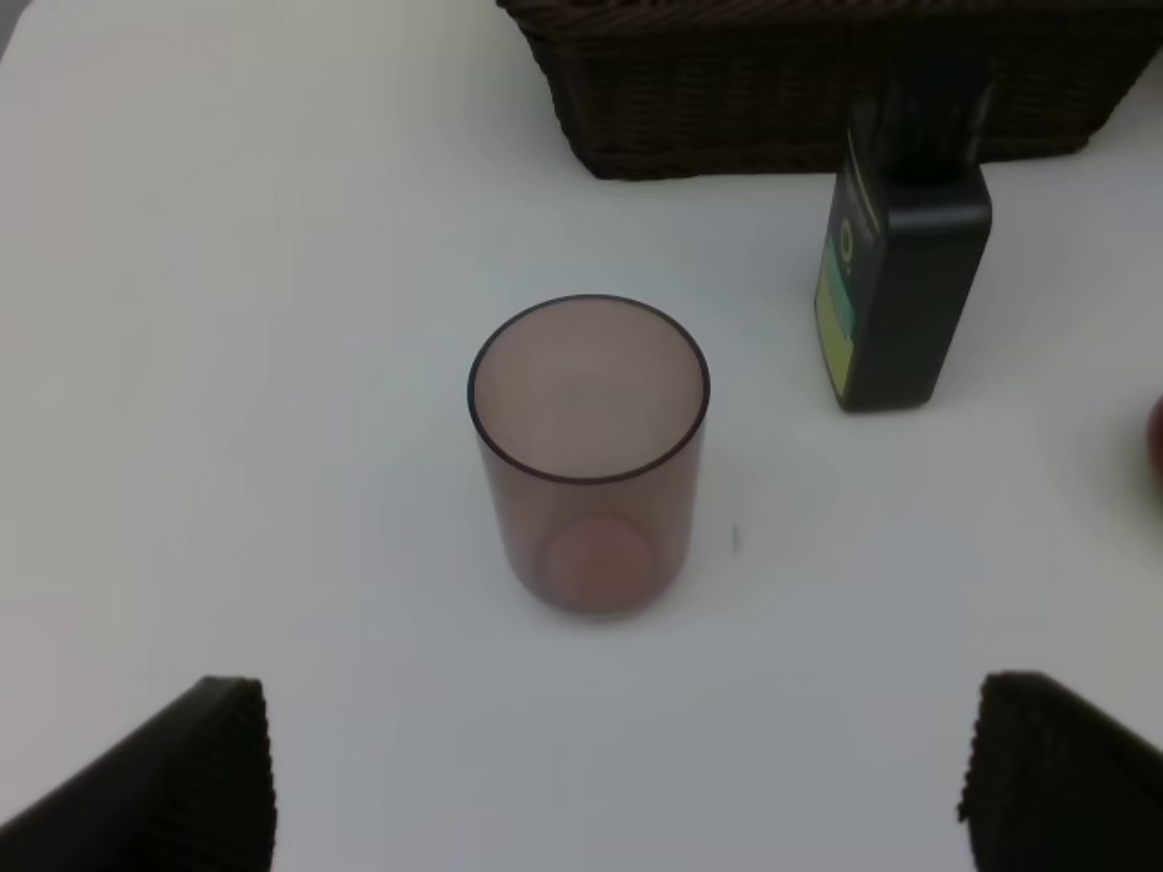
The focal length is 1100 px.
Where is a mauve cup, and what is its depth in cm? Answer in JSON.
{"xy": [591, 386], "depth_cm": 36.2}
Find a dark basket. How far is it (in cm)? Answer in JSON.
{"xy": [667, 89], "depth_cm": 47.4}
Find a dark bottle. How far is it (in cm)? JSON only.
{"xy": [911, 218], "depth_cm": 35.6}
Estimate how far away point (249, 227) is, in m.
0.496
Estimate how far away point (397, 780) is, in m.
0.353
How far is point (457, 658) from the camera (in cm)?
37.8
